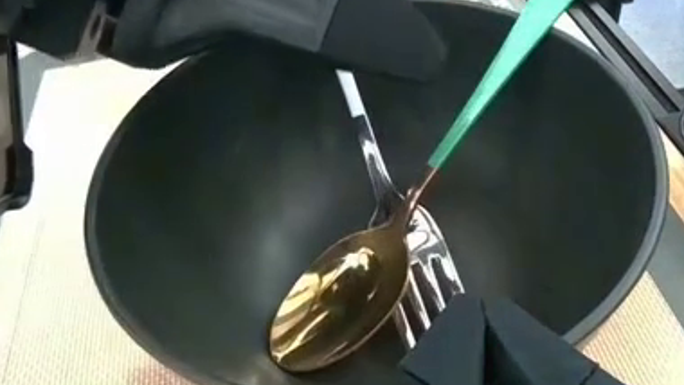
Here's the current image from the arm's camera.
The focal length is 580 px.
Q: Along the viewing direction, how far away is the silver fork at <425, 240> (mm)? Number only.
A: 193
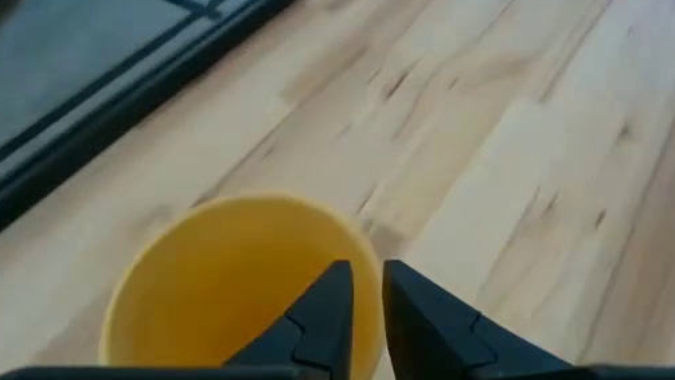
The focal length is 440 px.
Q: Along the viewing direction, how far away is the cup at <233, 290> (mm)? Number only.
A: 157
